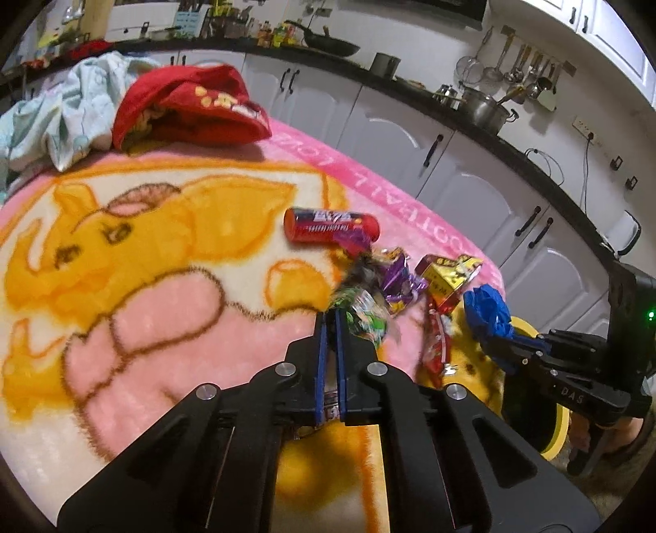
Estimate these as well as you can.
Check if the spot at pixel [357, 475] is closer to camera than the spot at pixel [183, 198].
Yes.
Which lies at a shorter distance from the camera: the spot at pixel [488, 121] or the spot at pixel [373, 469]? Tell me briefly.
That would be the spot at pixel [373, 469].
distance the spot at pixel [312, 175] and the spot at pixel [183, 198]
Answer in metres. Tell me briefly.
~0.181 m
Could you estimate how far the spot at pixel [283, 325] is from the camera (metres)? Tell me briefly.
Looks like 0.167 m.
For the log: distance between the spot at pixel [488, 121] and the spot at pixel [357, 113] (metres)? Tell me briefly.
roughly 0.576 m
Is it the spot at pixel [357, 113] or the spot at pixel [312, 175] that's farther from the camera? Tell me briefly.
That's the spot at pixel [357, 113].
